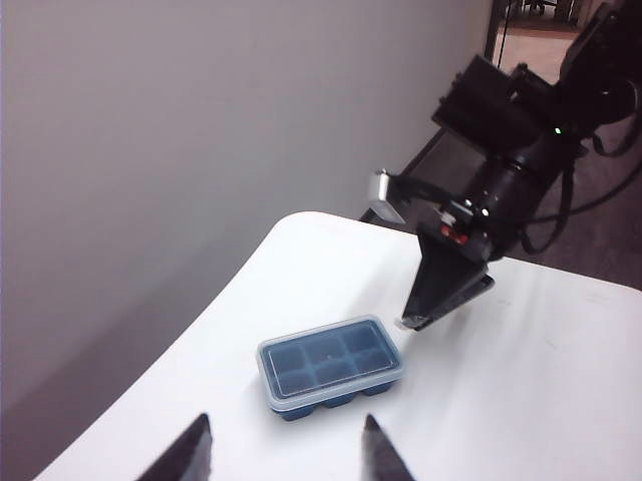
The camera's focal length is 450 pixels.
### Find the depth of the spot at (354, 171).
Depth: 1.431 meters.

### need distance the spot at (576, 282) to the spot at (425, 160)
Best guess: 1.594 meters.

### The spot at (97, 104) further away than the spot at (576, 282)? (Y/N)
Y.

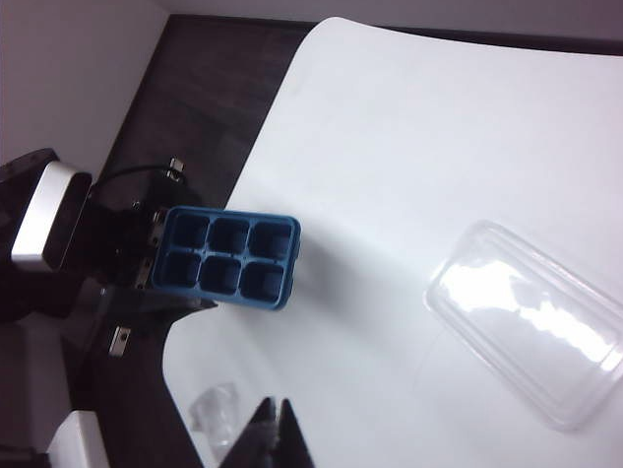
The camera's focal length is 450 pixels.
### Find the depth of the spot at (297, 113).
Depth: 0.499 meters.

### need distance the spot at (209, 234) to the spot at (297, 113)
Best guess: 0.222 meters.

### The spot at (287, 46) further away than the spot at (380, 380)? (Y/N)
Y.

